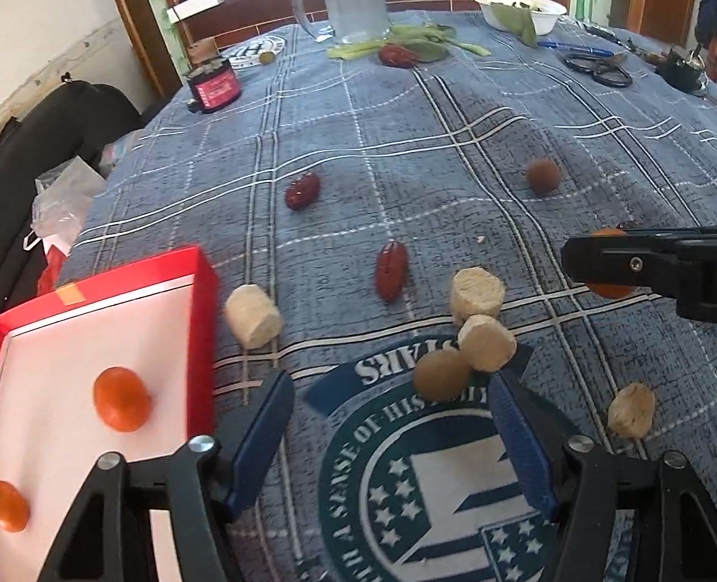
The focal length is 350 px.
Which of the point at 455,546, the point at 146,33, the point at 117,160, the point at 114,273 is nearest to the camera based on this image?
the point at 455,546

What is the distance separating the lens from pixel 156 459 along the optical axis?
73 mm

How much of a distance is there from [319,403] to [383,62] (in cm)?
36.6

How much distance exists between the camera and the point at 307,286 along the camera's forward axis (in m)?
0.188

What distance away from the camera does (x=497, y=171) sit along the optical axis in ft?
0.713

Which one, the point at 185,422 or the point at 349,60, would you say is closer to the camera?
the point at 185,422

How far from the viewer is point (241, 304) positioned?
0.164m

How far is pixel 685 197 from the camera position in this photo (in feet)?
0.567

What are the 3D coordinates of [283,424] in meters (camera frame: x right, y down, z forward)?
(-0.024, 0.042, 0.105)

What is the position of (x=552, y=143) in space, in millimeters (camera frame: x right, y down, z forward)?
(134, -104, 203)

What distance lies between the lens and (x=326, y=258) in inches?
7.77

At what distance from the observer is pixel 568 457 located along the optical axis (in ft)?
0.212

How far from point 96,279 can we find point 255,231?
0.119 meters

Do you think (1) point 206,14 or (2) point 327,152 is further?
(1) point 206,14

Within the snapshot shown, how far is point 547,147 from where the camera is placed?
0.671ft

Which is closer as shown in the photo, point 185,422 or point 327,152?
point 185,422

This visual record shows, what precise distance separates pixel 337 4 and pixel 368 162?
0.970 ft

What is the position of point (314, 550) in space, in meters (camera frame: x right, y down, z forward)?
(-0.021, 0.106, 0.113)

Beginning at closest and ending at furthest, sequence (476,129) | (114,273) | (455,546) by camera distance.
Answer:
(455,546) < (114,273) < (476,129)

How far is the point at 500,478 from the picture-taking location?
0.388 feet

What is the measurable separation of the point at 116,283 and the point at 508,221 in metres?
0.248

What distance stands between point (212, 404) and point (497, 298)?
14.6cm

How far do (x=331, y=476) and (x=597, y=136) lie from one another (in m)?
0.311
